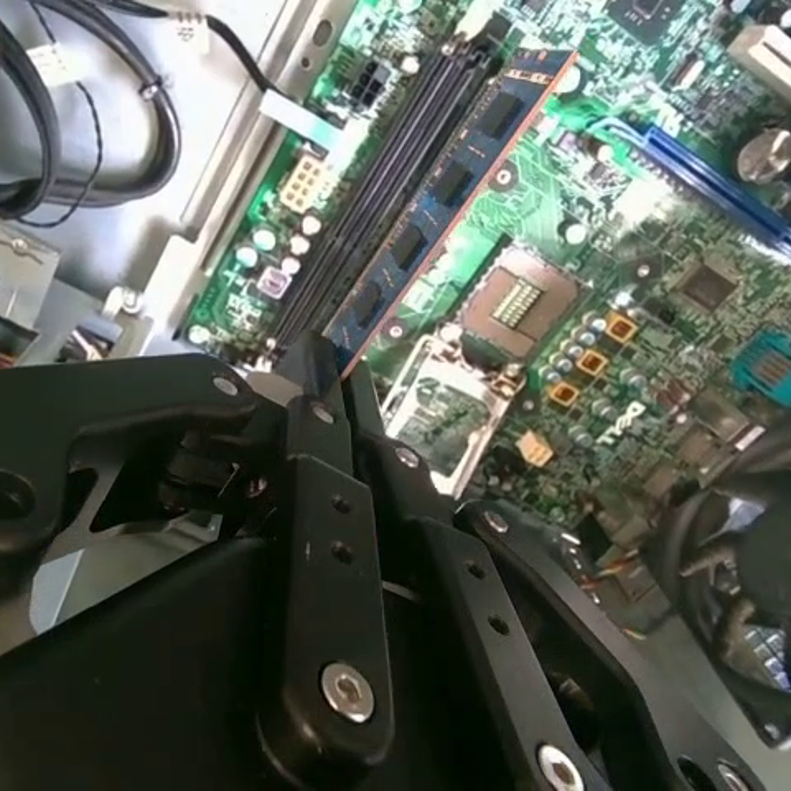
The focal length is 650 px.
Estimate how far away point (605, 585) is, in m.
0.304
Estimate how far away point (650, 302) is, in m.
0.279
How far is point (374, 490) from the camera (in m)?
0.113
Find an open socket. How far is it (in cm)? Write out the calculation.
Location: (518, 297)
Edge pixels: (492, 342), (547, 262)
Span in pixels = sqrt((547 - 492)^2 + (342 - 262)^2) = 97 px
Actual span ≈ 4.0 cm
Depth = focal length * actual span / span in pixels = 650 * 4.0 / 97 = 26.8 cm
